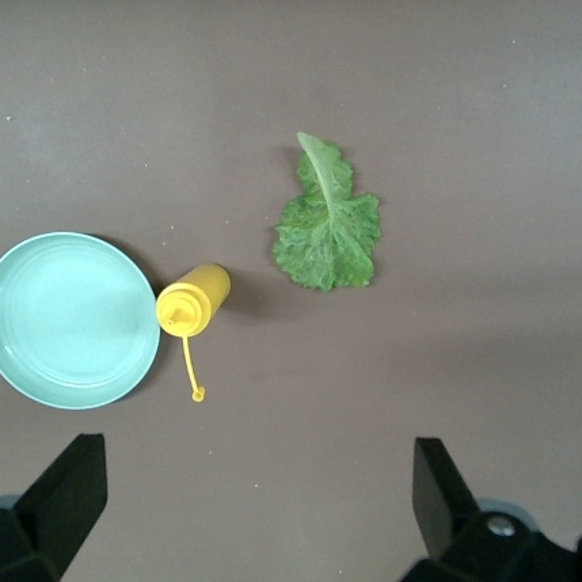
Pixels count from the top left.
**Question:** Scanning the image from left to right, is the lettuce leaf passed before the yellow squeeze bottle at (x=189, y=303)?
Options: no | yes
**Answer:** no

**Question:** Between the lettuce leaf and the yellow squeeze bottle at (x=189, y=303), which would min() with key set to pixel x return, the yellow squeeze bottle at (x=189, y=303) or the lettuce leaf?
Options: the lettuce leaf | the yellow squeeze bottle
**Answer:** the yellow squeeze bottle

